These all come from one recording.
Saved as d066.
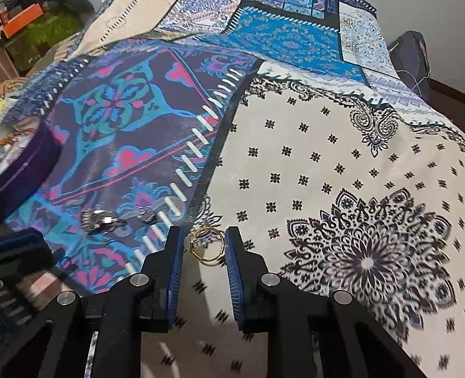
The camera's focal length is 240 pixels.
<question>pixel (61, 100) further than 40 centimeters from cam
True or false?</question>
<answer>False</answer>
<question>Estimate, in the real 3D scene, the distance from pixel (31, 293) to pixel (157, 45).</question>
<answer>Around 27.0 centimeters, point to point.</answer>
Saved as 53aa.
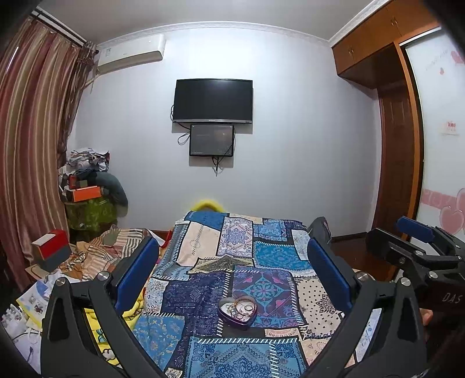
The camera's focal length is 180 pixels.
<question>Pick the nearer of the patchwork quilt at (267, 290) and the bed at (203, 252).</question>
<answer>The patchwork quilt is the nearer one.</answer>
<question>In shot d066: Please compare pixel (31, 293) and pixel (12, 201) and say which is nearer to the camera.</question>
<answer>Closer: pixel (31, 293)</answer>
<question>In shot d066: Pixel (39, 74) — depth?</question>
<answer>Approximately 30.8 centimeters.</answer>
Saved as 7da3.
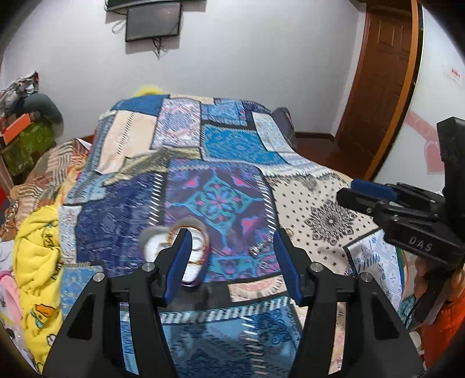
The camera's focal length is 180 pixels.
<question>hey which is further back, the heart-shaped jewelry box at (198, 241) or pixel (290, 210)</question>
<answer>Pixel (290, 210) is further away.</answer>
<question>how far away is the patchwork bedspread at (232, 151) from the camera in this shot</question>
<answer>The patchwork bedspread at (232, 151) sits about 55.0 centimeters away.</answer>
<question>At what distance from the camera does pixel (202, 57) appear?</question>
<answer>It's roughly 108.1 centimeters from the lens.</answer>
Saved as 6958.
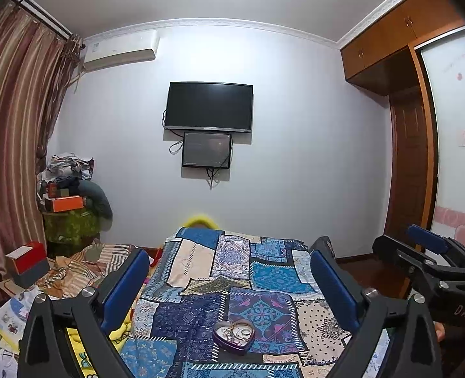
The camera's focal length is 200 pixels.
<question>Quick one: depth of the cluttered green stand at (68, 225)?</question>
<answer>The camera is 113.8 centimeters from the cluttered green stand at (68, 225).</answer>
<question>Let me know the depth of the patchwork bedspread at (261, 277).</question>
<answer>79.0 centimeters, roughly.</answer>
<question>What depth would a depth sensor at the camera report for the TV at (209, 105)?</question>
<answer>Somewhere near 154.0 centimeters.</answer>
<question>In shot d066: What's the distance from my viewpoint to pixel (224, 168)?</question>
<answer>Roughly 15.3 centimeters.</answer>
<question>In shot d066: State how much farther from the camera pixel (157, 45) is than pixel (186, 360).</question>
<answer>It's 12.8 centimeters deeper.</answer>
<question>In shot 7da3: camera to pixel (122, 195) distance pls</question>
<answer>Roughly 27.8 centimeters.</answer>
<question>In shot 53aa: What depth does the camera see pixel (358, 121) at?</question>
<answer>164.4 centimeters or so.</answer>
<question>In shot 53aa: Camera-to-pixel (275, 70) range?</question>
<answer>Depth: 151.3 centimeters.</answer>
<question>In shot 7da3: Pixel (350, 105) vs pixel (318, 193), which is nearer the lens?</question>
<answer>Pixel (318, 193) is nearer the lens.</answer>
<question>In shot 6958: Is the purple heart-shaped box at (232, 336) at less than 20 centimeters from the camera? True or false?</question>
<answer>False</answer>
